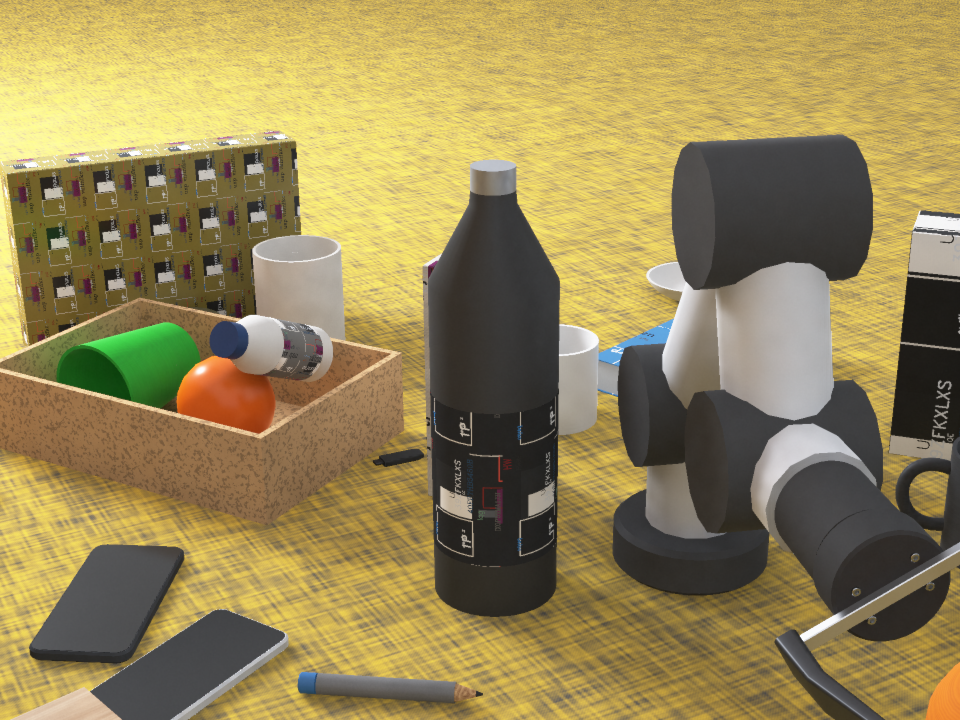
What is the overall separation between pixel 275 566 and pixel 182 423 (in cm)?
14.9

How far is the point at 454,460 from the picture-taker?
3.244ft

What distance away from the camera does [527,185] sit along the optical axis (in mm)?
2062

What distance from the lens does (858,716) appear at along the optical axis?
0.666 metres

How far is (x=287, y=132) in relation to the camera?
7.777ft

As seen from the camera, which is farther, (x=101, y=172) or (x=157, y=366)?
(x=101, y=172)

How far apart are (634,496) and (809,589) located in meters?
0.147

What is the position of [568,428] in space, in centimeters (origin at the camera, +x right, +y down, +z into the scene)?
(7.8, 6.1, 129.7)

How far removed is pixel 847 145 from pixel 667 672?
35.7cm

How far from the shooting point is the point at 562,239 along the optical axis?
1.828 meters

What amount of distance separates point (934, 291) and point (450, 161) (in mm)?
1105

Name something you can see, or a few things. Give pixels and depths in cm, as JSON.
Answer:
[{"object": "mug", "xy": [301, 282], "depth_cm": 142.4}, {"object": "phone", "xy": [108, 604], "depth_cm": 102.8}]

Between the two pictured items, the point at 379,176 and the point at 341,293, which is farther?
the point at 379,176

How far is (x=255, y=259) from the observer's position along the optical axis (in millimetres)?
1439

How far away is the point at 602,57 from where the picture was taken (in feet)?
9.654

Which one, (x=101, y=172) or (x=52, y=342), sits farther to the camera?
(x=101, y=172)

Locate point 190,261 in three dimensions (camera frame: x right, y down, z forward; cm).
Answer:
(-29.7, -10.1, 150.6)

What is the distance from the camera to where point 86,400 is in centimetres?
120.7
